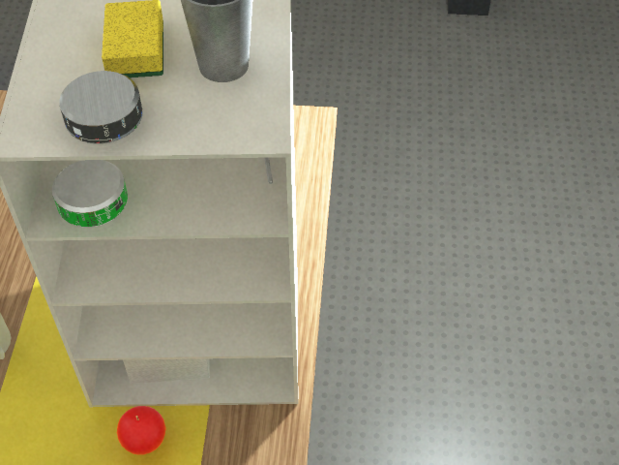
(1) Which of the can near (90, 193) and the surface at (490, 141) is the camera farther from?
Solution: The surface at (490, 141).
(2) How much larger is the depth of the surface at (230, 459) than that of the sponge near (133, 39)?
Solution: 0.31 m.
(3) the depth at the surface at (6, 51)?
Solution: 3.03 m.
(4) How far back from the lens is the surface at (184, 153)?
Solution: 0.97 m.
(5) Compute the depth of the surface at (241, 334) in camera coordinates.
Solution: 1.31 m.
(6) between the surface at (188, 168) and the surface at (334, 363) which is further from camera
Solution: The surface at (334, 363).
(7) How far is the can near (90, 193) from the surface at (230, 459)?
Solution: 0.49 m.
